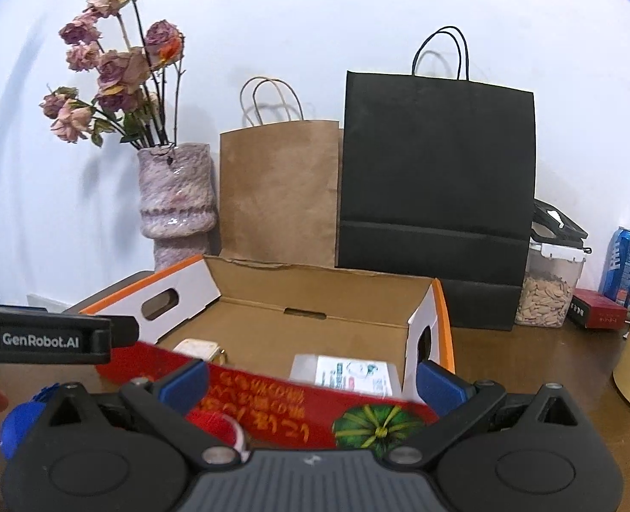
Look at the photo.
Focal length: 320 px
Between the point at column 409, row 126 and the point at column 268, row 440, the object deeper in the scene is the point at column 409, row 126.
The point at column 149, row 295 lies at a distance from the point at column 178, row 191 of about 18.3 centimetres.
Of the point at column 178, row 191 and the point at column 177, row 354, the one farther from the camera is the point at column 178, row 191.
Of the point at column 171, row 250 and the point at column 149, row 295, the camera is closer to the point at column 149, row 295.
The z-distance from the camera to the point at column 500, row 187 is 34.2 centimetres.
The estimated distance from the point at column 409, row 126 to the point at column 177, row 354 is 35.4 centimetres.
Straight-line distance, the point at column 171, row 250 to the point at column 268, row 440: 37.5 centimetres.
